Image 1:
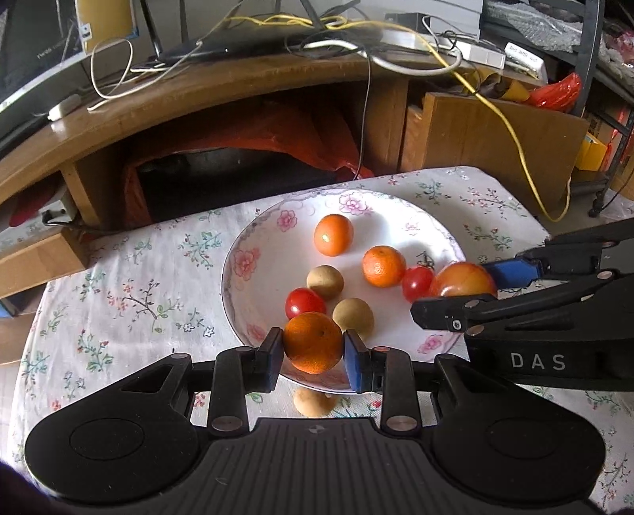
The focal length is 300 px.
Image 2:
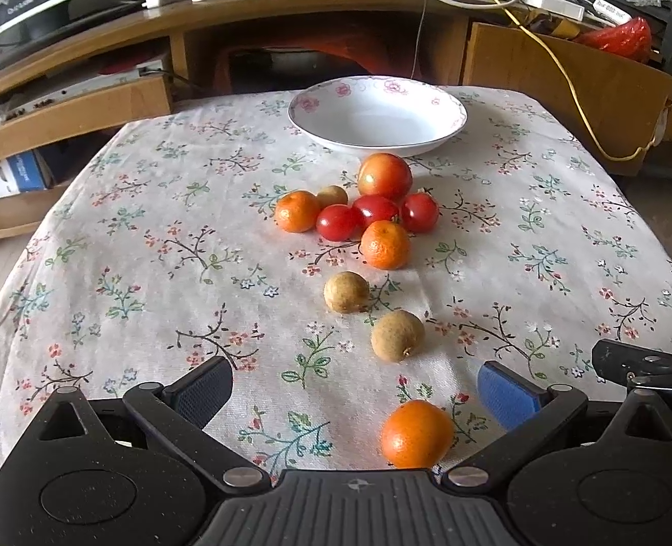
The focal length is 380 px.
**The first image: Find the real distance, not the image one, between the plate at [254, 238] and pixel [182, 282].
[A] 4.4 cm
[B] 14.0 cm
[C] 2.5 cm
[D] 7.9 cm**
[D]

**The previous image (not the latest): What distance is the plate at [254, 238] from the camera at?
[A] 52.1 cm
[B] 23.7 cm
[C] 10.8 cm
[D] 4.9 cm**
[B]

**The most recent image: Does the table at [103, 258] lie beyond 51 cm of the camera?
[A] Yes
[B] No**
[B]

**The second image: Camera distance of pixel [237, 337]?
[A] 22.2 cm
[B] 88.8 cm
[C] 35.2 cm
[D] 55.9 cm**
[A]

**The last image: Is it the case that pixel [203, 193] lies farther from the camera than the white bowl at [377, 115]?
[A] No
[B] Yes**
[A]

